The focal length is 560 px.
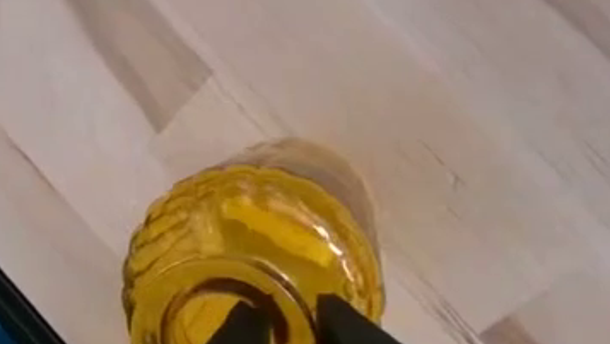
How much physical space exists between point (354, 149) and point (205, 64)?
0.195 feet

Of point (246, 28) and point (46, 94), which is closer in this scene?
point (246, 28)

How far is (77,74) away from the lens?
0.673 ft

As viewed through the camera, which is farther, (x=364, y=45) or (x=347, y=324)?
(x=364, y=45)

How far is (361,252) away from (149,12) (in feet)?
0.414

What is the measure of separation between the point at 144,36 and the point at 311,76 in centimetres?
6.3

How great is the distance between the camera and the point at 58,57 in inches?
8.10

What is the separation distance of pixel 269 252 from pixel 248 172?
19mm

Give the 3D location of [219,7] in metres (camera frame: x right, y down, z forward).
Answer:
(-0.029, -0.055, 0.190)

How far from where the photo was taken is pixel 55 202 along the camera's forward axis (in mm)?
217

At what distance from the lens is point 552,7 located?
170 millimetres

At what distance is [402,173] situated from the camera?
18.6cm

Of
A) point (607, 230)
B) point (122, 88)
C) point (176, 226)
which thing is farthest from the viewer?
point (122, 88)

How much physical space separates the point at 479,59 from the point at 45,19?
154 mm

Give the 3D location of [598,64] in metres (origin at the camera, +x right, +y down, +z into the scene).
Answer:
(0.082, -0.030, 0.169)

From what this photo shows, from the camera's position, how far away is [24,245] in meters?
0.224

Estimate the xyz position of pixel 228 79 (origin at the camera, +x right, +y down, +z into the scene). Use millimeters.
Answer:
(-27, -32, 193)

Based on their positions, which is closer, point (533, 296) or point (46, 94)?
point (533, 296)

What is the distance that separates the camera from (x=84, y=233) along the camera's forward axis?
8.51 inches

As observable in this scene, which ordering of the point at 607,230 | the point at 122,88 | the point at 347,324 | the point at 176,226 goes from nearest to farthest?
the point at 347,324 → the point at 176,226 → the point at 607,230 → the point at 122,88

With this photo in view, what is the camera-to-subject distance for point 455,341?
191 mm

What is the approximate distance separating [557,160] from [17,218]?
20.4 centimetres

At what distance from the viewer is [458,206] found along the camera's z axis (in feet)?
0.602
